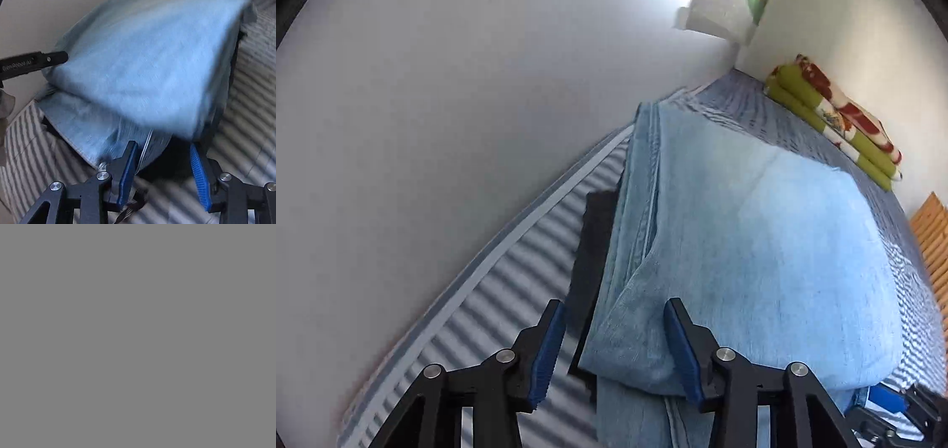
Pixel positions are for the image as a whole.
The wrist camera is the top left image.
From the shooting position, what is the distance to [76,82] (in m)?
0.16

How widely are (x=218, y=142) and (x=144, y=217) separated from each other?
12.4cm

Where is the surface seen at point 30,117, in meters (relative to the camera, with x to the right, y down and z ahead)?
(-0.231, 0.014, 0.287)

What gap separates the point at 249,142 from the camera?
0.16 meters

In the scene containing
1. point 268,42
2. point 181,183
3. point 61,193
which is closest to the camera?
point 61,193

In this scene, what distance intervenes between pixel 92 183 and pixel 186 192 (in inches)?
4.88

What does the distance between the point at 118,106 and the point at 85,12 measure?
1.014 ft

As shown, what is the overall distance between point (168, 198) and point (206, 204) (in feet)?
0.36

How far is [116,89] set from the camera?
0.13 meters

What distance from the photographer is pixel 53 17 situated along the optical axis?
0.27 meters

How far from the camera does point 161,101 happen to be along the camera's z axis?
106 mm

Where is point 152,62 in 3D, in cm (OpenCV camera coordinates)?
(1.2, -4.1, 12.7)

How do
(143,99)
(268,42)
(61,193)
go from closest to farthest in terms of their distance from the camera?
(61,193) → (143,99) → (268,42)

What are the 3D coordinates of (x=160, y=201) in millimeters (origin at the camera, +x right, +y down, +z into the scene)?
(21, 99, 157)

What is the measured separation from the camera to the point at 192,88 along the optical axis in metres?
0.10

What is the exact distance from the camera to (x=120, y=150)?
0.424ft

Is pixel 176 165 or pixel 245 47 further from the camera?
pixel 245 47

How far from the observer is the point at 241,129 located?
6.84 inches

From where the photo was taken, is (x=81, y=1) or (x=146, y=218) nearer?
(x=146, y=218)

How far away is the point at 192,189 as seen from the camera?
0.15m

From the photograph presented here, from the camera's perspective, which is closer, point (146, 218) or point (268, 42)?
point (146, 218)

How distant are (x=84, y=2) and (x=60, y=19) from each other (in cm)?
6.4

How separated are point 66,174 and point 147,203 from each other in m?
0.12
